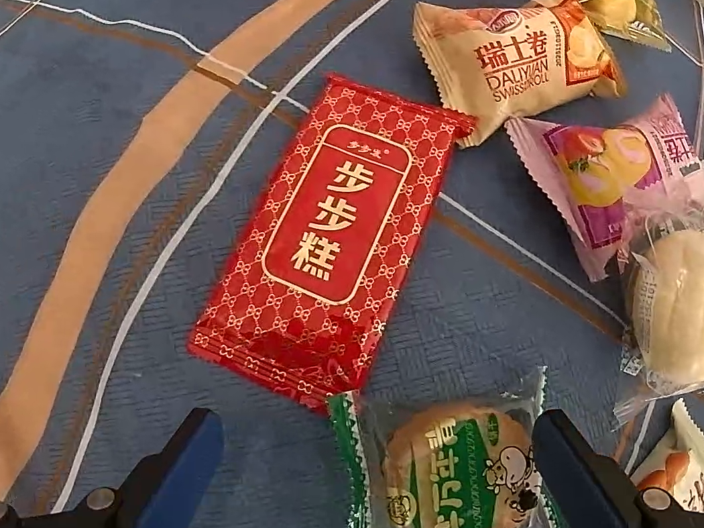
Input: Imagine a barrier running down the left edge of the frame. Which would be nearer to it sideways, the pink packet at (583,168) or the red packet at (296,313)?
Output: The red packet.
Input: Suppose the pink packet at (583,168) gets towed away from the red packet at (296,313). Which side of the pink packet at (583,168) is at the back, right or left?
Output: Left.
